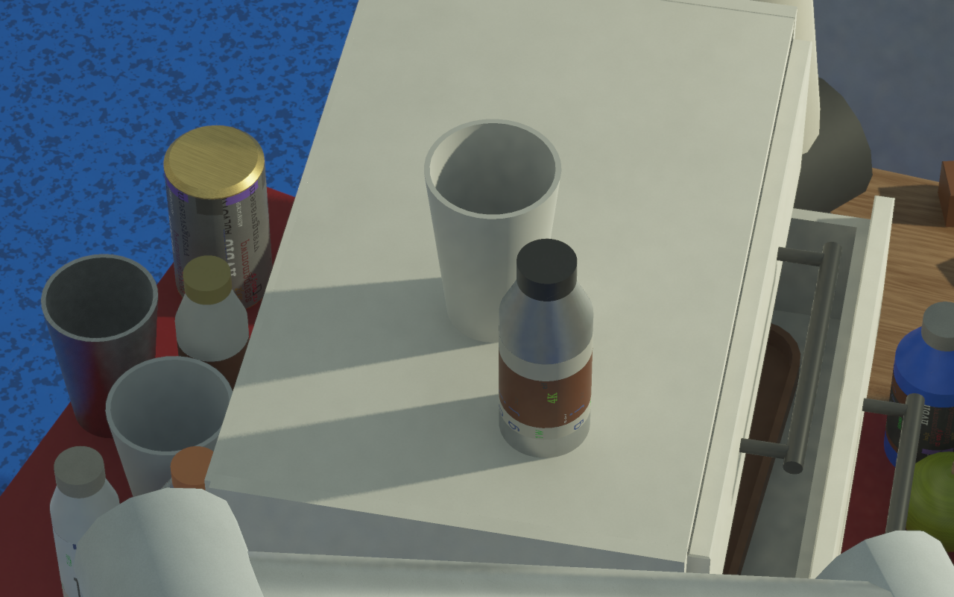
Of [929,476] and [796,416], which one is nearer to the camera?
[796,416]

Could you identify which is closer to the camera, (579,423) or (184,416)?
(579,423)

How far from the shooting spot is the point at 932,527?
7.162ft

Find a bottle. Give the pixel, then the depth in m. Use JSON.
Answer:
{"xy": [545, 353], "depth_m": 1.734}

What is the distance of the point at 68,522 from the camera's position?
6.952ft

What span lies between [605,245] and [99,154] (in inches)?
71.01

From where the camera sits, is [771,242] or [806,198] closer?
[771,242]

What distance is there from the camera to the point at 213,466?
1.794 m

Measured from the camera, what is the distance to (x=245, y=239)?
7.548ft

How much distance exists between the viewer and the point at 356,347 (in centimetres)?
184.6

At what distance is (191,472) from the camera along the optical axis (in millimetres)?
2103

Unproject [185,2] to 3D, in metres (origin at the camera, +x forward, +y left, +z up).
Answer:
(3.782, 0.316, 0.320)

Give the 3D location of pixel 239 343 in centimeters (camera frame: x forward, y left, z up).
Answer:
(221.4, 15.0, -2.9)

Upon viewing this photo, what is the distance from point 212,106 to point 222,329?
150.1 centimetres

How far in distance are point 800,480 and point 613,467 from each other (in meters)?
0.322

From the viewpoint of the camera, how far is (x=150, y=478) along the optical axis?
2175mm

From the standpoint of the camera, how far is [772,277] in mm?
1958

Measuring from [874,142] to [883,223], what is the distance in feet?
1.883
